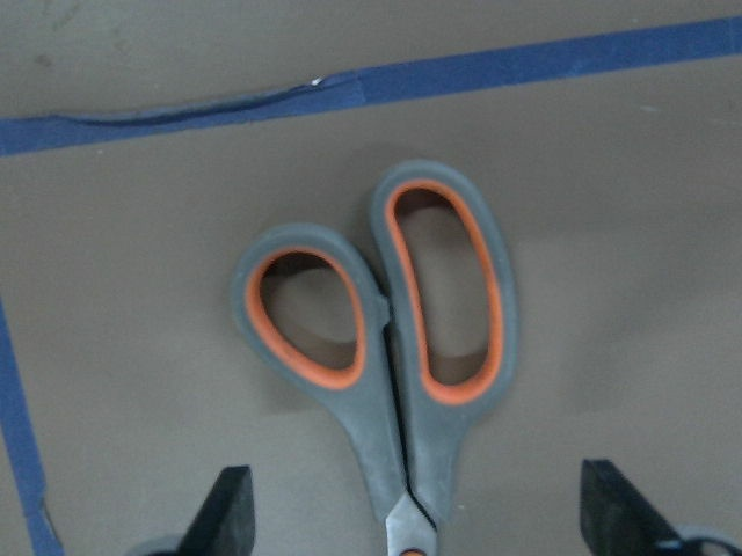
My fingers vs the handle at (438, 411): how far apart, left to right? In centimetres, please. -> 0.7 cm to the right
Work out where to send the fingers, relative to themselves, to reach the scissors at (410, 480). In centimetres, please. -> 0.1 cm to the left; 0.2 cm down; 0.0 cm back
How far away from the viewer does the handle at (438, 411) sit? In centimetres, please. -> ~15.5 cm
